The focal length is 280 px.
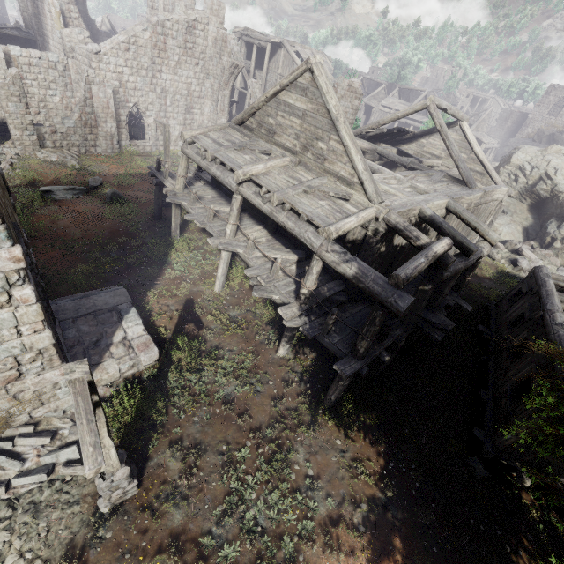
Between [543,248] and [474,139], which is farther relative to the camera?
[543,248]

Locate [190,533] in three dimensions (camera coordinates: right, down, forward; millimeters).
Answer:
(-2063, 5691, 6379)

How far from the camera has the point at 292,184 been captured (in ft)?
31.9

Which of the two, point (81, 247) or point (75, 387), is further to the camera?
point (81, 247)

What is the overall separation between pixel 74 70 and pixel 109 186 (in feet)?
41.0

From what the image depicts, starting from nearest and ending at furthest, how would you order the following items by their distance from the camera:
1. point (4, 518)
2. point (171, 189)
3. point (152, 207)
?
point (4, 518), point (171, 189), point (152, 207)

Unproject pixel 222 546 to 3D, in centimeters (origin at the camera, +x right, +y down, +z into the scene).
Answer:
(-133, 592, 630)

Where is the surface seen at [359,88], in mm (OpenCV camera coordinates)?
(5212, -13076, 19062)

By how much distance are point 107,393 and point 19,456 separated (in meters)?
2.17

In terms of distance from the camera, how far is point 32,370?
20.5 ft

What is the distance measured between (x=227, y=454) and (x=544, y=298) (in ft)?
42.2

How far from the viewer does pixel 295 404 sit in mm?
9281

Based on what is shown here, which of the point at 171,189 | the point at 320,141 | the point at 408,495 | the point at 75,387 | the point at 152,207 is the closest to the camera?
the point at 75,387

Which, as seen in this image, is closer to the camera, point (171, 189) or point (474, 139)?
point (171, 189)

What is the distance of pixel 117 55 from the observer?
814 inches

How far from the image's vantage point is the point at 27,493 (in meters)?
6.45

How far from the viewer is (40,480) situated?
21.4 feet

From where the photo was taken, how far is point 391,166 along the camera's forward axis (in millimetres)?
22281

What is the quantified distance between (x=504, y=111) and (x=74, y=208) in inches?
2838

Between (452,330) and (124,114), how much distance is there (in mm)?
28145

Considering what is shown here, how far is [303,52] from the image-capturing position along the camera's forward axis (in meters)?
33.5

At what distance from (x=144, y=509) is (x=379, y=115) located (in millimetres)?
51583

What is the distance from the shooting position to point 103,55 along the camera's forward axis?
794 inches
